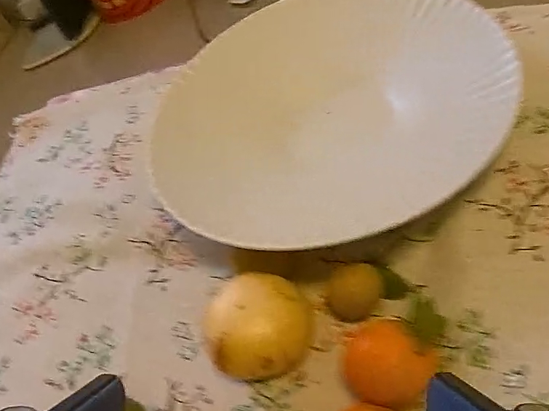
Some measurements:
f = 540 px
What's the minimum gripper opening that fits around the yellow round fruit near (257, 324), in centimetres? It measures about 4.9 cm.
Compute the depth of the yellow round fruit near (257, 324) in camera coordinates. Give it in centimetres. 22.9 cm.
i need the depth for the white plate near (346, 108)
Give it in centimetres. Maybe 31.9 cm.
What's the spatial distance between the white plate near (346, 108) and the yellow round fruit near (257, 324), in centimetres? 15.7 cm or so.
